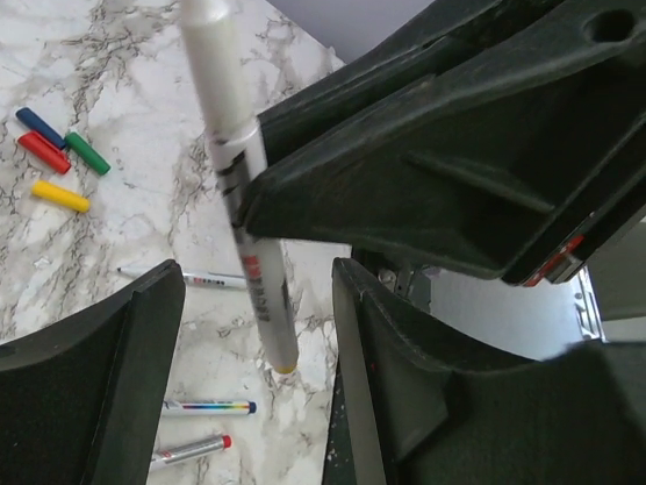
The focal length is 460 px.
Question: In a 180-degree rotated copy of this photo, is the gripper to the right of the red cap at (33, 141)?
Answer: no

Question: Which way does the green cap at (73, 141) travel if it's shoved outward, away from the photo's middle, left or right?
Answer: left

